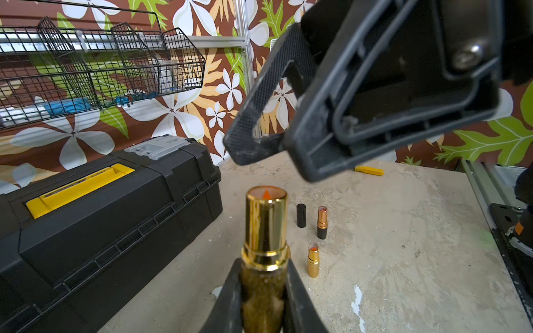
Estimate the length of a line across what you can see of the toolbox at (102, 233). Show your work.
Real size ≈ 23.9 cm
Endpoints: (77, 167), (128, 301)
Size in pixels = sqrt((128 - 77)^2 + (301 - 167)^2) = 143 px
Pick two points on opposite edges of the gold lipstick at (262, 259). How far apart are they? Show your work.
Real size ≈ 1.9 cm
Endpoints: (241, 259), (288, 259)
Size in pixels = 288 - 241 = 47 px
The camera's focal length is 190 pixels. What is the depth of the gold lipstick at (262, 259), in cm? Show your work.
Depth = focal length * real size / size in pixels = 190 * 1.9 / 47 = 7.7 cm
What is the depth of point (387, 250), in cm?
33.8
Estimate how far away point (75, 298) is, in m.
0.243
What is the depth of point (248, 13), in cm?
71.9
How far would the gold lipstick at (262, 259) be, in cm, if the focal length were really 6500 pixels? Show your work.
Depth = focal length * real size / size in pixels = 6500 * 1.9 / 47 = 262.8 cm
